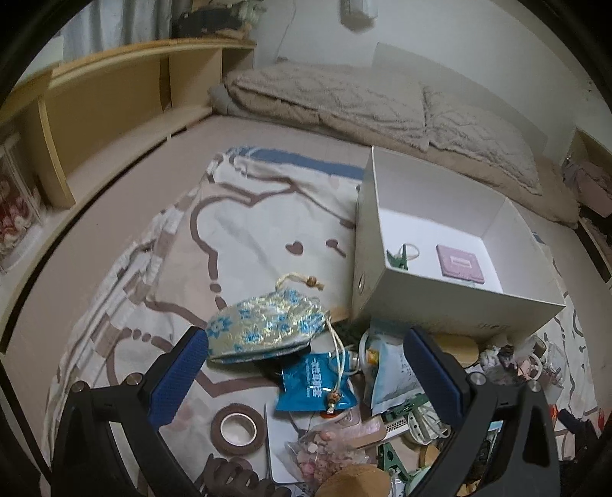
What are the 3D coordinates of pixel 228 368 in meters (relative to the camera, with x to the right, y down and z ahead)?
(-0.072, 0.101, 0.199)

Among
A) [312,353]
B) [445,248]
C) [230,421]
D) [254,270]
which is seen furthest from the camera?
[445,248]

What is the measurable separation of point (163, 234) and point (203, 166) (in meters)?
0.245

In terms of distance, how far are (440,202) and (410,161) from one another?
4.16 inches

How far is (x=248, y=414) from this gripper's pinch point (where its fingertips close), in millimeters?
105

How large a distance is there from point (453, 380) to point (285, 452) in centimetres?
15.3

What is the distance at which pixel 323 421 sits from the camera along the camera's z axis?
6.42 inches

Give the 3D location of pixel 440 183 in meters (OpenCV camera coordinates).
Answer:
(0.245, -0.142, 0.353)

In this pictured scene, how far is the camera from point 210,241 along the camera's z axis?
0.294 metres

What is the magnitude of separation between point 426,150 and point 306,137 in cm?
40.7

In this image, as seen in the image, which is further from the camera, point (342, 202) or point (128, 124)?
point (128, 124)

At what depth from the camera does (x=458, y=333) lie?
0.232 metres

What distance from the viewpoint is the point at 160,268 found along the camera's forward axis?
248 mm

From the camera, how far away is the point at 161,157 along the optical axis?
455 millimetres

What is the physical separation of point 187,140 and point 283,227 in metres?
0.448

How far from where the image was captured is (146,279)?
240mm

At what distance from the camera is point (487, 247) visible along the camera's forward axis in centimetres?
38.5

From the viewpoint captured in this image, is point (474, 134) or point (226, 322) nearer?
point (226, 322)

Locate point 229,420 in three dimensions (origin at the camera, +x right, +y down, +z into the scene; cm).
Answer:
(-6.1, 12.9, 15.4)

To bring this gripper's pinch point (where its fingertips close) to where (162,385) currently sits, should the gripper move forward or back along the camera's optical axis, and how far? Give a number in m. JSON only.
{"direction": "back", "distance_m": 0.068}

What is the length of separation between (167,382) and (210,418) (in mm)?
139

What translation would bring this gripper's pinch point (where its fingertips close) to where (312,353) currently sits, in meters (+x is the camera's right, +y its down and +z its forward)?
(0.009, 0.058, 0.098)

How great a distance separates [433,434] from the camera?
16.2 cm

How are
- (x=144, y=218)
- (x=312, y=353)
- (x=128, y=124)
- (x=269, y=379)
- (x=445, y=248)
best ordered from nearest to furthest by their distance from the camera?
1. (x=269, y=379)
2. (x=312, y=353)
3. (x=144, y=218)
4. (x=445, y=248)
5. (x=128, y=124)

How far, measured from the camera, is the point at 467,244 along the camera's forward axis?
1.275ft

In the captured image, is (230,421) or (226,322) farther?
(226,322)

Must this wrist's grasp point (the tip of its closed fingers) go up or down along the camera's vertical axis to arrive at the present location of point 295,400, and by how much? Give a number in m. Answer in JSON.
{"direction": "down", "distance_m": 0.077}
